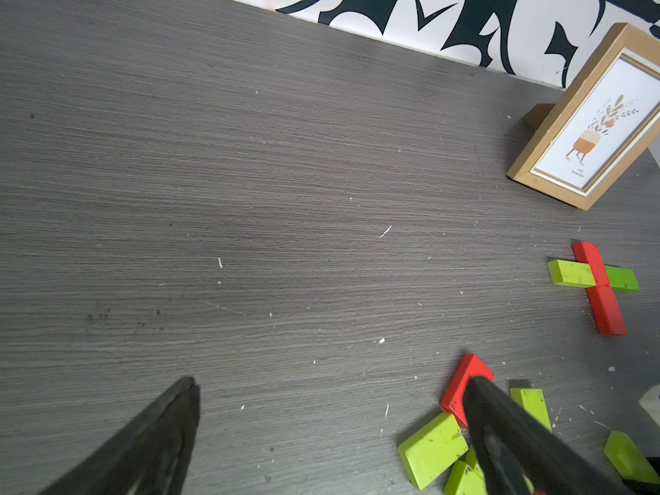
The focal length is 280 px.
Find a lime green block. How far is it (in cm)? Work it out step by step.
Pixel: (436, 446)
Opposite edges: (406, 470), (460, 429)
Apparent span = sqrt((460 - 406)^2 + (470 - 429)^2) = 68 px
Real span ≈ 6.1 cm
Distance = focal length * real span / apparent span = 280 * 6.1 / 68 = 25.1 cm
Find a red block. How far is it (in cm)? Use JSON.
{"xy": [606, 312], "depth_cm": 36.3}
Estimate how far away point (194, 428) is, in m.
0.097
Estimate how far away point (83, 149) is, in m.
0.273
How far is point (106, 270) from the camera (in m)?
0.239
